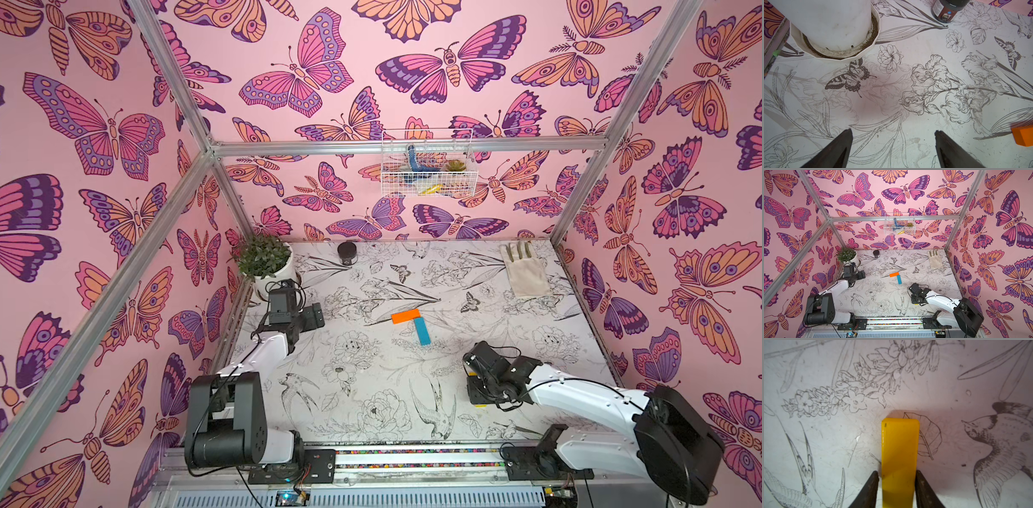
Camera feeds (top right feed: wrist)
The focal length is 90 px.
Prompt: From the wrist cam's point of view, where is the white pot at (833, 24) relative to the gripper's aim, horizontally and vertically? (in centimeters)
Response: 8.5 centimeters to the left, 9.6 centimeters up

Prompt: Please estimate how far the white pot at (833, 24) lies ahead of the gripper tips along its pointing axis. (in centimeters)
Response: 9.0 centimeters

